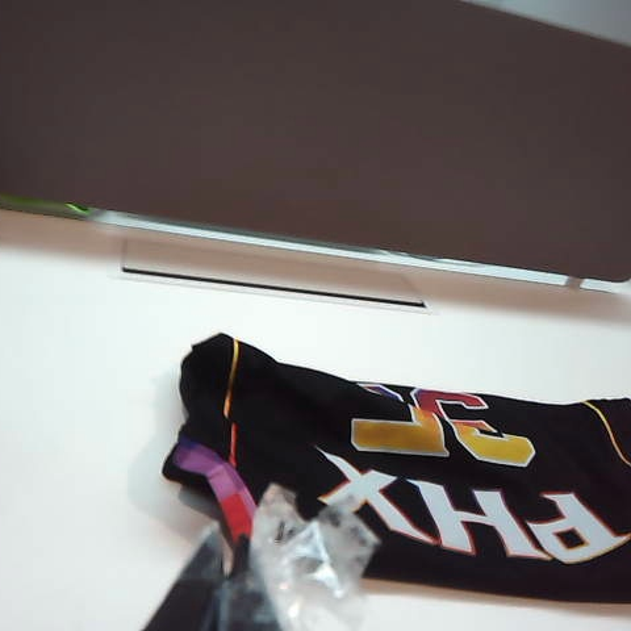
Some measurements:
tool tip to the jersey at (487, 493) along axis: 27 cm
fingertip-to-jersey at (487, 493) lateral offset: 16 cm right
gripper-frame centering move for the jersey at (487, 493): 16 cm right, 25 cm down
